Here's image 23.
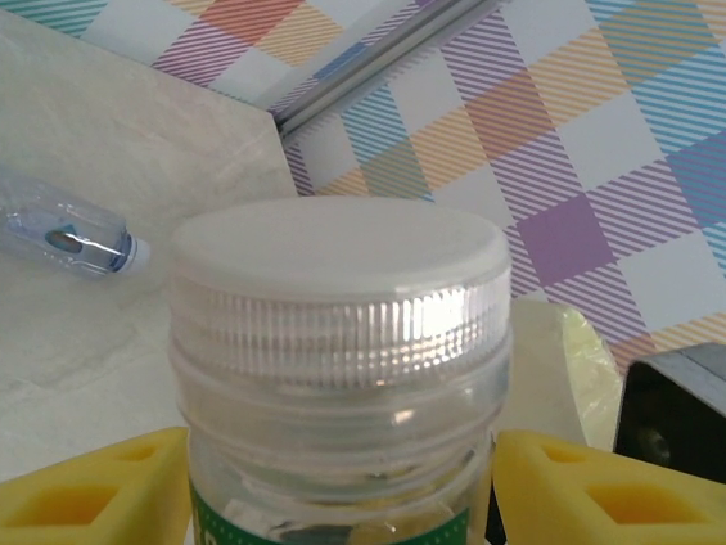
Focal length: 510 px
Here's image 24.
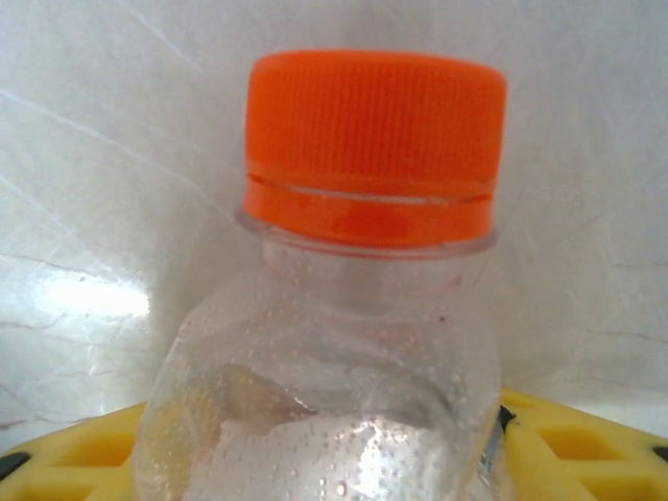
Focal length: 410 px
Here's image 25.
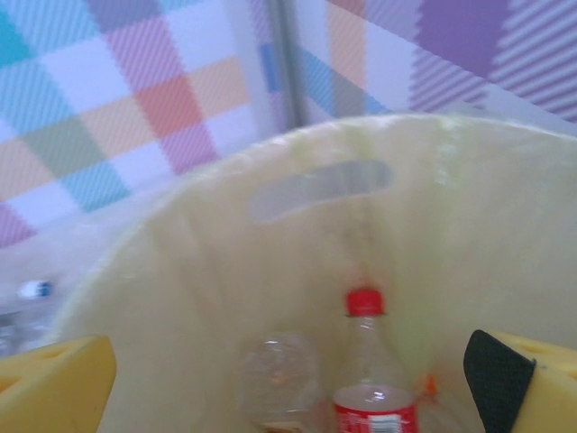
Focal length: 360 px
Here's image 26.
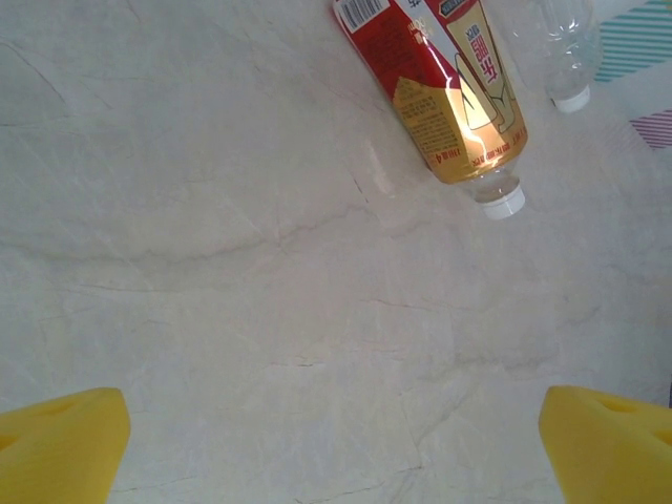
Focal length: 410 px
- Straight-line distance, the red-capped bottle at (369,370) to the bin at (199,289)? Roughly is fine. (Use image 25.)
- ~15 cm
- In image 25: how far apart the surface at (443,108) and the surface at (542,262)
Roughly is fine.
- ~19 cm
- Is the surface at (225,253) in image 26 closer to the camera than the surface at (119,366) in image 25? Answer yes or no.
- no
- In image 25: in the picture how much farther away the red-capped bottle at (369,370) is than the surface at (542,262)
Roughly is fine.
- ~9 cm
